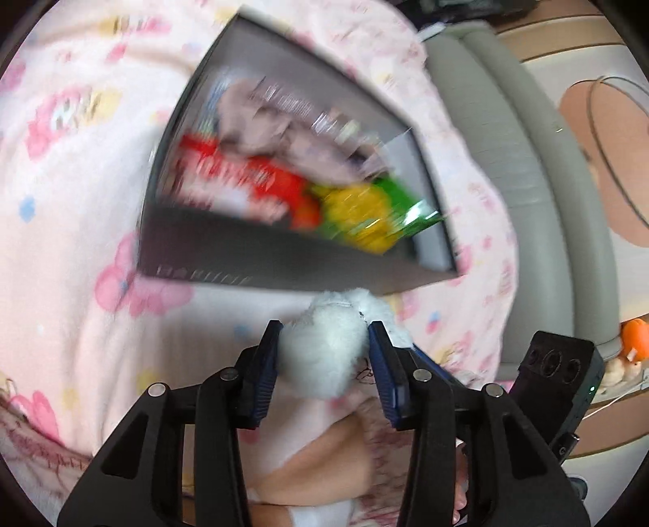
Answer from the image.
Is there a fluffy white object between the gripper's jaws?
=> Yes, a fluffy white object is between the jaws.
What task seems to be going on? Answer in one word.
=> Grasping
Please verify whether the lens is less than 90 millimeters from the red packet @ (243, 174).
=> no
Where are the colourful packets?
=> The colourful packets are in the dark grey box.
